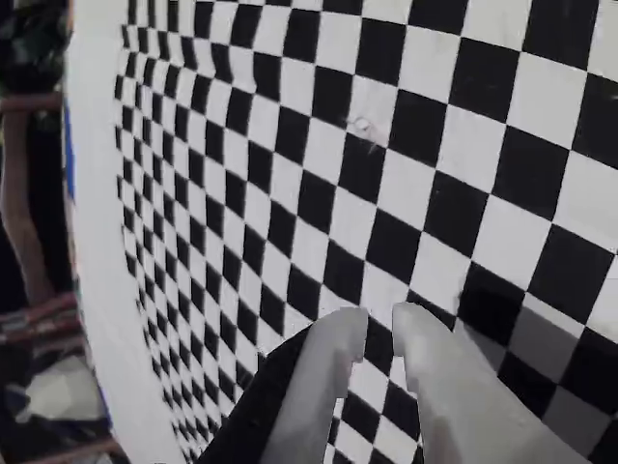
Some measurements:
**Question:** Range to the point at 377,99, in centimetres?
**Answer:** 16.8 cm

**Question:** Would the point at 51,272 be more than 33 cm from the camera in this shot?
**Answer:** yes

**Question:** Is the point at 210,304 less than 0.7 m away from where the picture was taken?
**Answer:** yes

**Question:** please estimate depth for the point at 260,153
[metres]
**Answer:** 0.227 m

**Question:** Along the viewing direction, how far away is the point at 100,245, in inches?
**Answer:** 19.5 in

